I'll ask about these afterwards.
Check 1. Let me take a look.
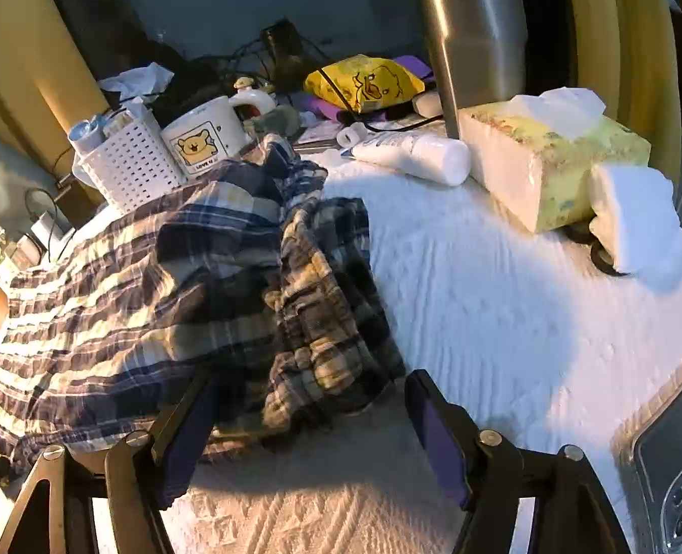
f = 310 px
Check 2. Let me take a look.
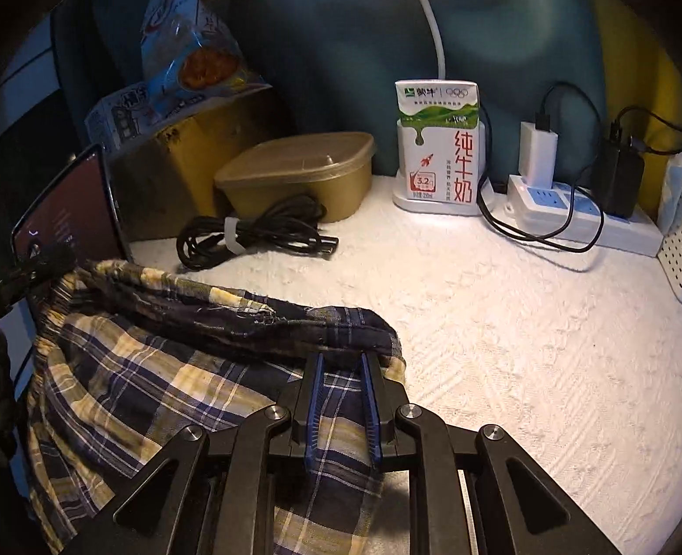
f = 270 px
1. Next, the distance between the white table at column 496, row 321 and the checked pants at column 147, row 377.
Roughly 0.188 meters.
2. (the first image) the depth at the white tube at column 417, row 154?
The camera is 0.195 meters from the white tube at column 417, row 154.
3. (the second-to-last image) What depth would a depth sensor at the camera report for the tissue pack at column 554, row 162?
0.117 meters from the camera.
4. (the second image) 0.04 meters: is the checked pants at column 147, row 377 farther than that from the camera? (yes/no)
Yes.
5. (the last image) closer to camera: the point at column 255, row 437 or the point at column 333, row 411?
The point at column 255, row 437 is the nearer one.
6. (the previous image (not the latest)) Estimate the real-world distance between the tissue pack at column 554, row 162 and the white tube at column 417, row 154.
Around 0.097 meters, point to point.
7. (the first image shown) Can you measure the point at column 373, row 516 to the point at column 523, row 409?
Roughly 0.070 meters in a straight line.
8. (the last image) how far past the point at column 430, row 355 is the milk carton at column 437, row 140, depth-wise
0.049 meters behind.
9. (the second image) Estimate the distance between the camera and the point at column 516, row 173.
I'd estimate 0.217 meters.
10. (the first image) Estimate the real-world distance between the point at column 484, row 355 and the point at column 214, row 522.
approx 0.138 meters
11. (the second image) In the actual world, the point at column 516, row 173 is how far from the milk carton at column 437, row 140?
I get 0.108 meters.
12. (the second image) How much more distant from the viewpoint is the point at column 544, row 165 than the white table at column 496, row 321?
The point at column 544, row 165 is 0.036 meters farther back.
